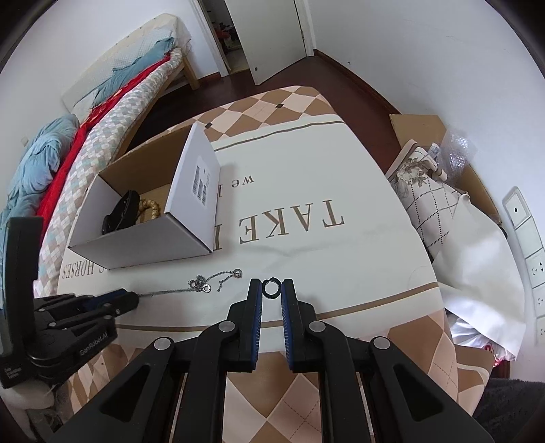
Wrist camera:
Query: the depth at the spot at (102, 219)?
Result: 222mm.
Query: Please report the distance between the lens and the spot at (304, 326).
Result: It's about 80mm away.
Query: Who's closer to the camera, the spot at (156, 211) or the spot at (155, 302)?
Result: Should be the spot at (155, 302).
Query: dist the spot at (134, 324) to the spot at (255, 164)?
Result: Around 227mm, point to point.
Query: How far is the spot at (255, 164) from where the picture was taken?
Result: I'd estimate 234mm.
